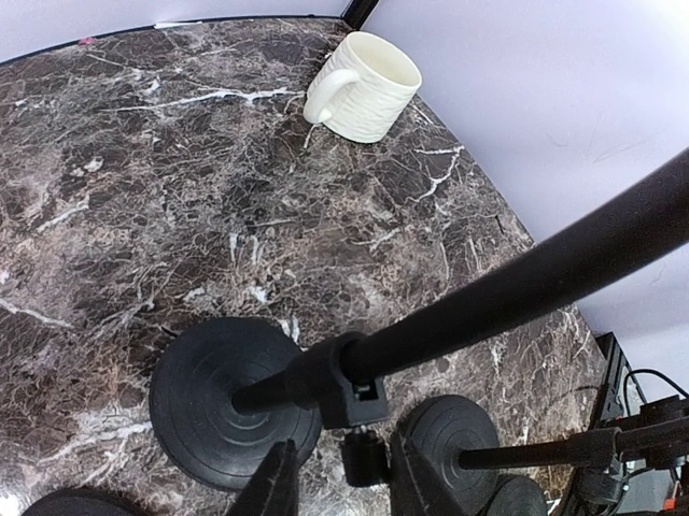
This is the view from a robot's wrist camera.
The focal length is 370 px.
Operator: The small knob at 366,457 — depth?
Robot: Maybe 88 millimetres.
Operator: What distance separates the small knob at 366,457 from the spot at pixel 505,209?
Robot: Roughly 472 millimetres.
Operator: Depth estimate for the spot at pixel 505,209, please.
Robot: That's 480 millimetres.
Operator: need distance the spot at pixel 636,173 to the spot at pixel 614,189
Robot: Just about 45 millimetres.
